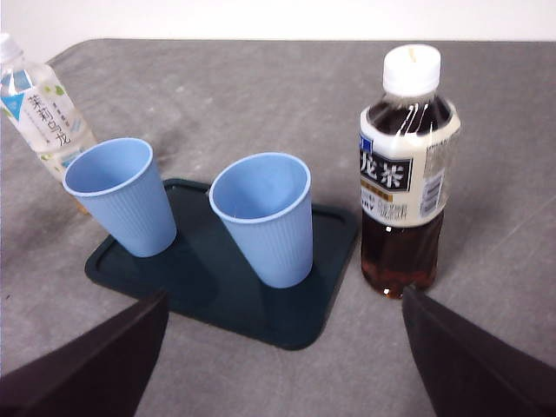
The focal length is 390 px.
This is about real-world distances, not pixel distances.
Q: The spot at x=426, y=203 from the spot at x=254, y=352, distance?
A: 19 centimetres
Q: From the camera's point of view, which is nearer: the spot at x=69, y=350 or the spot at x=15, y=19?
A: the spot at x=69, y=350
Q: How far from the camera would you say the spot at x=92, y=195 is?
A: 34 centimetres
Q: Am I right that the spot at x=426, y=203 is closer to the camera than the spot at x=87, y=83, or not? (yes/no)
A: yes
